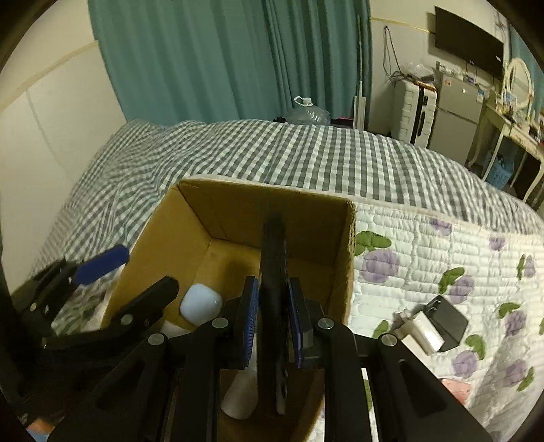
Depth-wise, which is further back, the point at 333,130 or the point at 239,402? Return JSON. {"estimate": "point at 333,130"}
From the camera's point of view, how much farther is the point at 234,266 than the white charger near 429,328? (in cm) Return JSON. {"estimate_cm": 9.8}
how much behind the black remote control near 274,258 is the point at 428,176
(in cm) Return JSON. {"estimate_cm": 15.1}
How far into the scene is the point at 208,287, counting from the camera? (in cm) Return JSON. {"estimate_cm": 23.2}
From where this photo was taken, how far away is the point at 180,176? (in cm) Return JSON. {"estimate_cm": 33.9}
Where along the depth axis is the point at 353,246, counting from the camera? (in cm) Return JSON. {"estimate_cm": 13.6}
